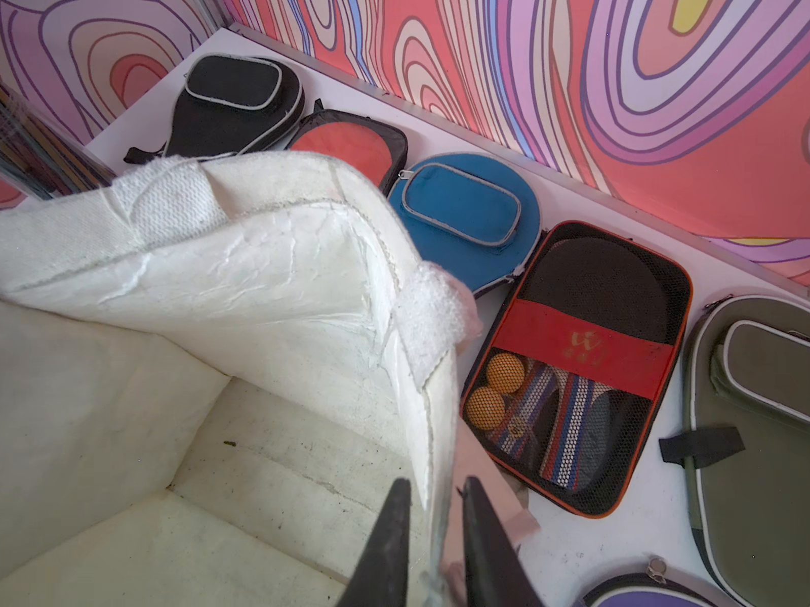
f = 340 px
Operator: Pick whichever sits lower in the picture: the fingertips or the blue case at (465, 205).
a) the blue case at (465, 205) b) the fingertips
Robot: b)
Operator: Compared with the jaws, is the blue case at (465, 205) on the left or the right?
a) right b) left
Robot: a)
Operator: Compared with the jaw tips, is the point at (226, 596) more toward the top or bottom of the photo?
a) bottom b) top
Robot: a)
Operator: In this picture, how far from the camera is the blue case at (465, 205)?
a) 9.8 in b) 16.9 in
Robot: b)
